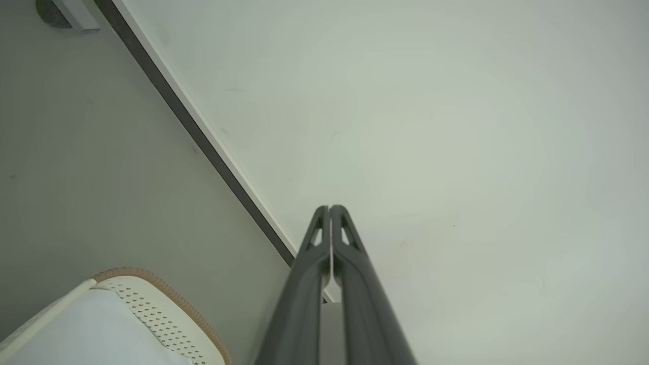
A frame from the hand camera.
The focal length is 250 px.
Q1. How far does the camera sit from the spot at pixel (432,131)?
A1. Maybe 0.601 m.

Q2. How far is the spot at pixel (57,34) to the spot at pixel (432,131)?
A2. About 0.814 m.

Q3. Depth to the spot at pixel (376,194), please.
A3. About 0.715 m from the camera.

